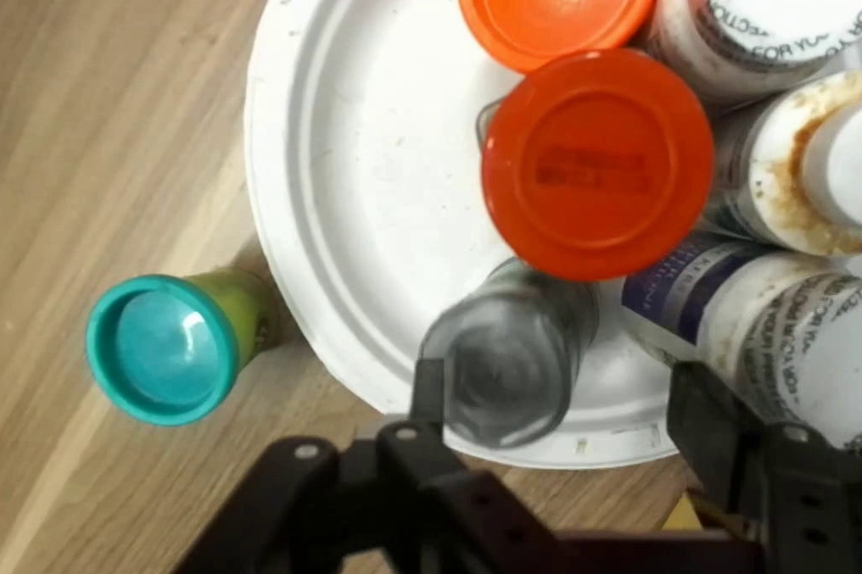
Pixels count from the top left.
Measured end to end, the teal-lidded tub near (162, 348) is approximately 2.7 inches.
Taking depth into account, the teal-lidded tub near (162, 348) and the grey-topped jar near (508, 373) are 4.7 inches apart.
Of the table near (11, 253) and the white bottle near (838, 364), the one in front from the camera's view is the white bottle.
